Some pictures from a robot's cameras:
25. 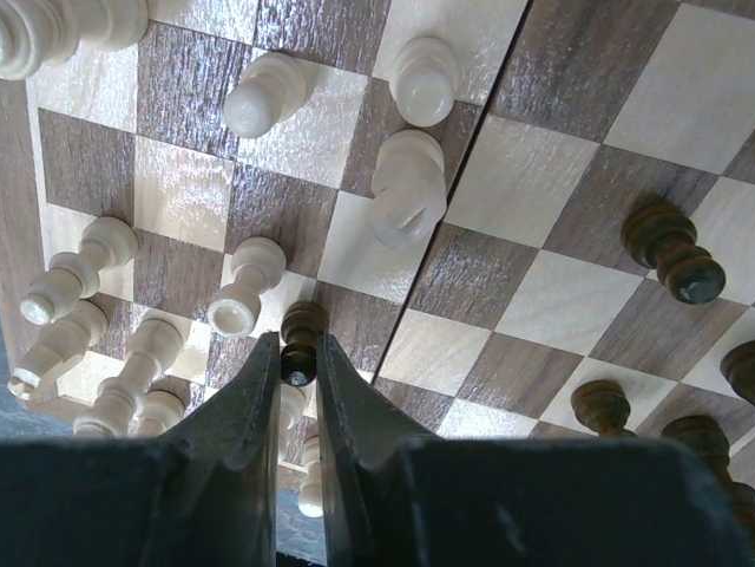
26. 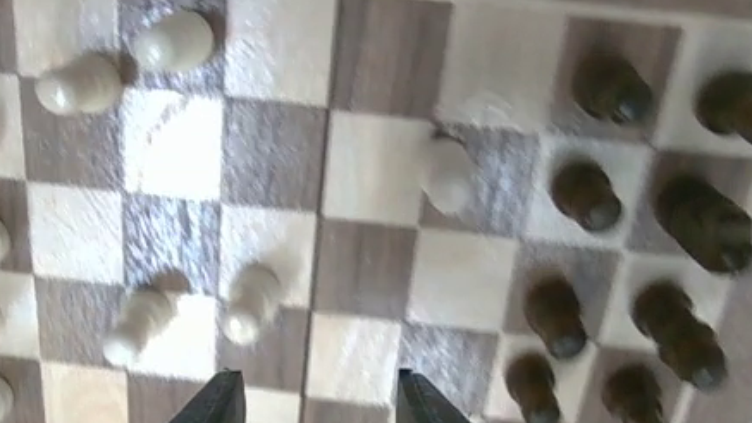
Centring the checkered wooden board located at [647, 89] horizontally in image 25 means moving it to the left.
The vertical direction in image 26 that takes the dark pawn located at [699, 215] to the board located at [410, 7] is up.
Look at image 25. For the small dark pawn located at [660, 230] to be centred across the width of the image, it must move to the left.
